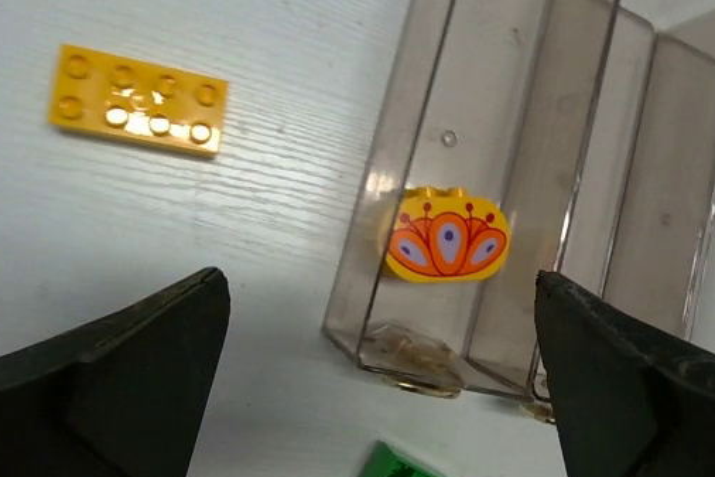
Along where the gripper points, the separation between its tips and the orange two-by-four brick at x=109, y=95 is 4 in.
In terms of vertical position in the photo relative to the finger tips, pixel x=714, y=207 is further up.
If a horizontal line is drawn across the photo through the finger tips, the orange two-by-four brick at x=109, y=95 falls above it.
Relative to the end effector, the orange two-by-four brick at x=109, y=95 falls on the left.
